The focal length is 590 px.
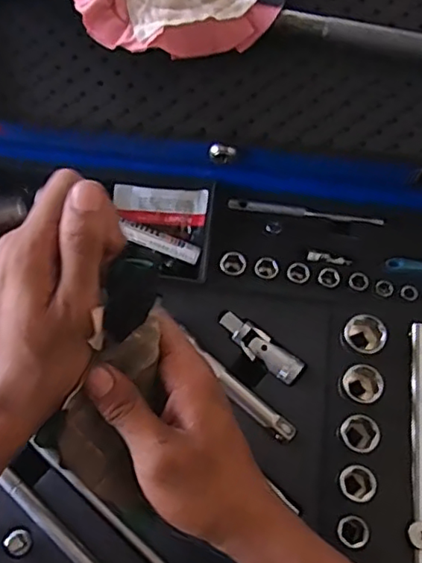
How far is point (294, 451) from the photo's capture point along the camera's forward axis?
0.41 meters

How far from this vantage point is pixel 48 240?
11.62 inches

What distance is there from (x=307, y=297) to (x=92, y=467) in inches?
8.19

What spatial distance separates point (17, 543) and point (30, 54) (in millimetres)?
346

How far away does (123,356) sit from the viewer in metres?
0.32

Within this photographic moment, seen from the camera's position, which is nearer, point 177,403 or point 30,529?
point 177,403

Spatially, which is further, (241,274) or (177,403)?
(241,274)

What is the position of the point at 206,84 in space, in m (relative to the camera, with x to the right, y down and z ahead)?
(-0.004, -0.141, 0.427)

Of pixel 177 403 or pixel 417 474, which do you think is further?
pixel 417 474

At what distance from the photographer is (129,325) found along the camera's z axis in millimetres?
311

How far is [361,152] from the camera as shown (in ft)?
1.36

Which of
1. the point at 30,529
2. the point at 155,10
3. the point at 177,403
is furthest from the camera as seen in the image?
the point at 155,10

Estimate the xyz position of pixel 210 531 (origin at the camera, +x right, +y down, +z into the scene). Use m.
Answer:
(0.000, 0.138, 0.318)

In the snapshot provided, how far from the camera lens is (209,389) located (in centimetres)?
32.4

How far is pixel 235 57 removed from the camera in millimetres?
431

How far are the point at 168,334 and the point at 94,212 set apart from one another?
3.26 inches

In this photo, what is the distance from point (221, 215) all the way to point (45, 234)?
8.00 inches

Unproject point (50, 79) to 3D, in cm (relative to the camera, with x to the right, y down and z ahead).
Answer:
(-11.7, -14.6, 42.3)

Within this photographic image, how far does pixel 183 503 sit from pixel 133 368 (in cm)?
7.8

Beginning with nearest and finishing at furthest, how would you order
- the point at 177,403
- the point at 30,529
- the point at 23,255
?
the point at 23,255 < the point at 177,403 < the point at 30,529

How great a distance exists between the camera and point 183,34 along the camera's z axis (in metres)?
0.41

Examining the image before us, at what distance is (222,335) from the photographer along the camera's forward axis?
44.0 cm

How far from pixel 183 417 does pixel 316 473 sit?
135 mm
